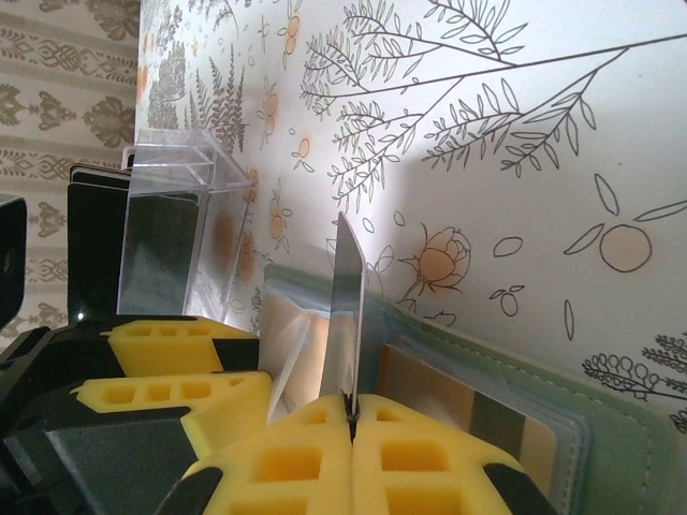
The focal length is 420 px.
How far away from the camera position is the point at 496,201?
0.343ft

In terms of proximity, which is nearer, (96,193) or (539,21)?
(539,21)

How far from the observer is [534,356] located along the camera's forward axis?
9.6 centimetres

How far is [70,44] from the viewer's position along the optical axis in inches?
20.94

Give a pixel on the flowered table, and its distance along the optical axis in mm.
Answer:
(515, 161), 100 mm

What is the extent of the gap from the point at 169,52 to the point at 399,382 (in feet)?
1.288

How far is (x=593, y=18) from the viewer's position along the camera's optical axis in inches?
3.37

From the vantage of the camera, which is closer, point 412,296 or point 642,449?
point 642,449

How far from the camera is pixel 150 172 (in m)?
0.195

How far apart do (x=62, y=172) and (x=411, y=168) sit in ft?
1.949

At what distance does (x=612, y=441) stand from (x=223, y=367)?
0.144 meters

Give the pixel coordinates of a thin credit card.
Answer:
[346, 311]

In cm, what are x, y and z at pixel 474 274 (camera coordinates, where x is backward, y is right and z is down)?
(-11.0, 3.4, 0.4)

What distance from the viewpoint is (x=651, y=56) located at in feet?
0.254

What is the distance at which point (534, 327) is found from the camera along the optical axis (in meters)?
0.096

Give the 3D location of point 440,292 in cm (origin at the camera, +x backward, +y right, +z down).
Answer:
(-12.0, 2.7, 1.0)

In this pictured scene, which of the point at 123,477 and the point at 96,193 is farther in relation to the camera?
the point at 96,193

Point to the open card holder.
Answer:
(633, 440)

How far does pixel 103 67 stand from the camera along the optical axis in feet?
1.826

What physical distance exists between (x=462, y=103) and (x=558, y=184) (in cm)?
3.7
